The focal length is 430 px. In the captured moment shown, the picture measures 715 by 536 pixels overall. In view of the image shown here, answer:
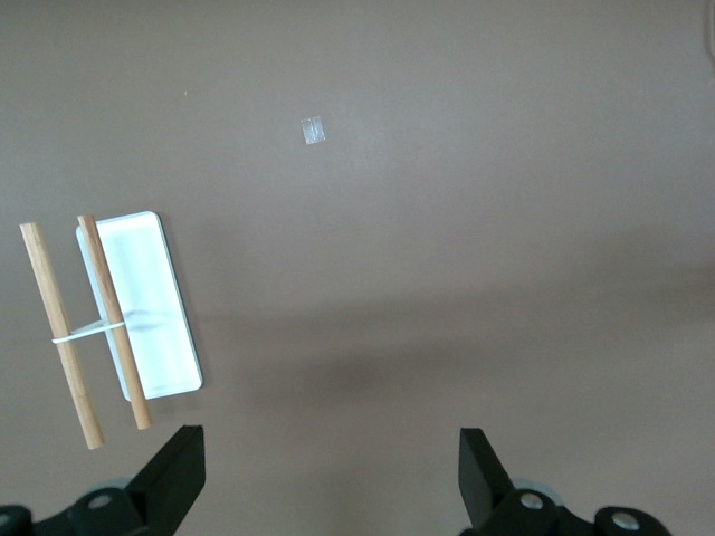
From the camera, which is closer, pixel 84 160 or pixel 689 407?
pixel 84 160

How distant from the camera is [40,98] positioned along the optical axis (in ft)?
1.73

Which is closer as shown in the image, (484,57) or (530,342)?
(484,57)

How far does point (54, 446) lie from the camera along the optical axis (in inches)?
23.45

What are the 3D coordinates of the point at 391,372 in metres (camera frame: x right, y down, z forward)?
(0.041, 0.132, 0.575)

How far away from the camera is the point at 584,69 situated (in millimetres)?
517

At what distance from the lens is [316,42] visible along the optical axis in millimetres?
515

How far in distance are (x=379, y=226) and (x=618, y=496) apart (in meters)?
0.50

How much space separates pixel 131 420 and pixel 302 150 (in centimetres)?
43.3

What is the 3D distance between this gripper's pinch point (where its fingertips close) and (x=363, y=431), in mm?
451

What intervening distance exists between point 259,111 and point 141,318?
0.31m

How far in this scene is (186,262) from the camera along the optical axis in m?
0.56

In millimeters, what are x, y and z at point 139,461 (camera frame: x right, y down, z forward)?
(-309, 264, 598)

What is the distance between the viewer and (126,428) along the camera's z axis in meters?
0.59

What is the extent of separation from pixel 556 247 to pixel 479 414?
0.24 m

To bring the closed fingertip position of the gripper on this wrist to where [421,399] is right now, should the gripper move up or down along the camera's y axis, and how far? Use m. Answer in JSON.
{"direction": "down", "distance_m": 0.107}

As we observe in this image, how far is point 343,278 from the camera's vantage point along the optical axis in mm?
557

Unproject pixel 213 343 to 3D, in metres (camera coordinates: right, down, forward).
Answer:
(-0.195, 0.093, 0.572)

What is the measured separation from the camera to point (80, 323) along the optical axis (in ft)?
1.87

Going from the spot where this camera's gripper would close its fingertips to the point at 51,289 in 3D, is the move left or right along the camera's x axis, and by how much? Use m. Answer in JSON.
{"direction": "left", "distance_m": 0.297}

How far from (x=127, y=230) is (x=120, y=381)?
203 millimetres

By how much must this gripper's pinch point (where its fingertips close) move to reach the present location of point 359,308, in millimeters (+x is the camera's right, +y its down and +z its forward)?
(8, -16, 398)

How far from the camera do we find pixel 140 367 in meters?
0.57

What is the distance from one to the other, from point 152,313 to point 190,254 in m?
0.10

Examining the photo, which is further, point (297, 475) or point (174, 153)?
point (297, 475)
